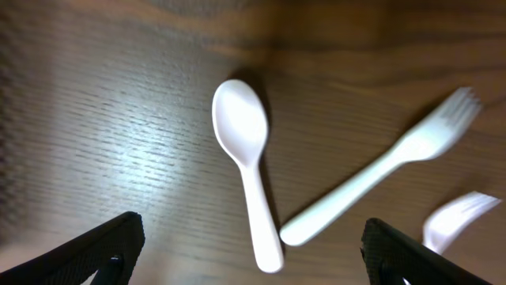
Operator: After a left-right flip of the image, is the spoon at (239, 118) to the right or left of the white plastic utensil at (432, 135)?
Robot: right
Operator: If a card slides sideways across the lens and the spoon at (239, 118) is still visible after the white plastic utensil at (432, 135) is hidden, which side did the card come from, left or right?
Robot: right
